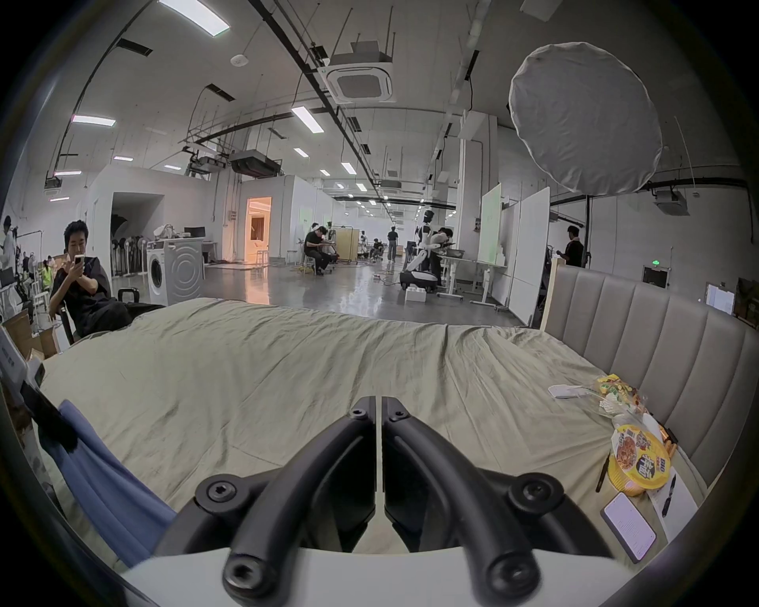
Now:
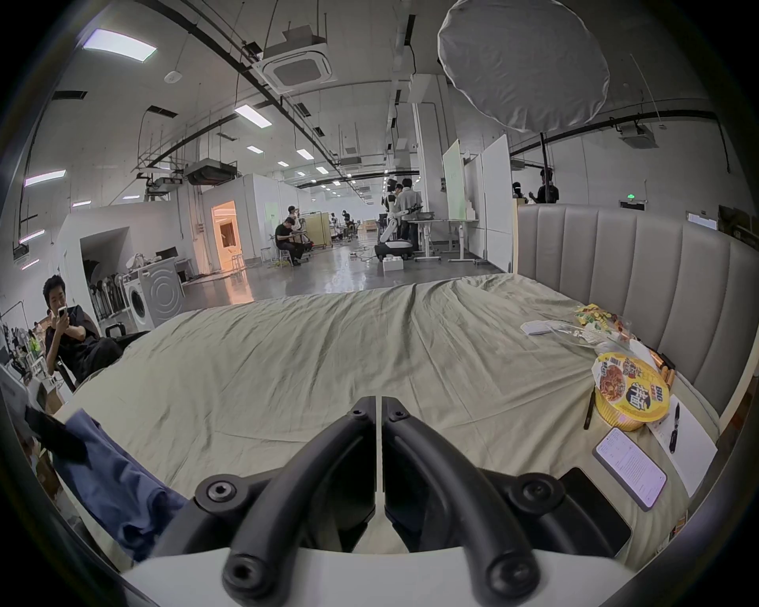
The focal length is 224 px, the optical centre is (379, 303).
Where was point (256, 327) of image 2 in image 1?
[283, 335]
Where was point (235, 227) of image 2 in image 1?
[267, 222]
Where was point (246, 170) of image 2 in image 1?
[289, 170]
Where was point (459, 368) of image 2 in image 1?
[492, 422]
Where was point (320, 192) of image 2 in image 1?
[355, 207]
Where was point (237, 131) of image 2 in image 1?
[288, 130]
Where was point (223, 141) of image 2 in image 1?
[273, 137]
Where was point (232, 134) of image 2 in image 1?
[283, 133]
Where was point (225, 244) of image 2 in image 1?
[253, 237]
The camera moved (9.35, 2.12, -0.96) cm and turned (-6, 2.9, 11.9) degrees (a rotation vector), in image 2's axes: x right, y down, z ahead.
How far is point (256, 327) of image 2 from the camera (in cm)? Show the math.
Same point in image 1: (283, 335)
Lens distortion: too large to triangulate
Depth ≈ 72.2 cm
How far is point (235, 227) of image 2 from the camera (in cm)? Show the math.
Same point in image 1: (267, 222)
Lens distortion: too large to triangulate
Depth ≈ 616.6 cm
